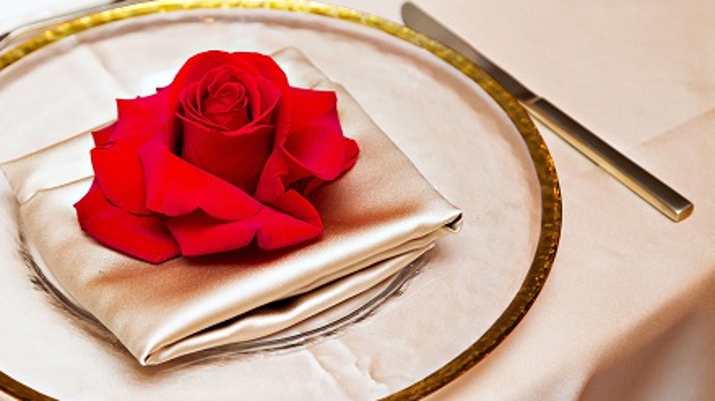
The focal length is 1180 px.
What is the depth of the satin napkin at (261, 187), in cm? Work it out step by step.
Opposite edges: (61, 294), (371, 117)
True size across the line of sight ≈ 19.3 cm
Size in the image = √((371 − 61)² + (294 − 117)²) = 357 px
Distance = focal length × true size ÷ size in the image = 1180 × 19.3 ÷ 357 = 63.8 cm
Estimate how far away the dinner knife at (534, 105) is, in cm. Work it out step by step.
Opposite edges: (399, 8), (687, 215)
True size across the line of sight ≈ 23.3 cm
Size in the image = √((687 − 399)² + (215 − 8)²) = 355 px
Distance = focal length × true size ÷ size in the image = 1180 × 23.3 ÷ 355 = 77.4 cm
